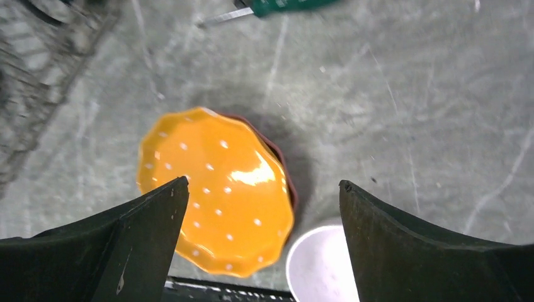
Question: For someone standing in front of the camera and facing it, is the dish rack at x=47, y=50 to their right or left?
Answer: right

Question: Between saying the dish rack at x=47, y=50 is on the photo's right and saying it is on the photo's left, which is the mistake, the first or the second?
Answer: the first

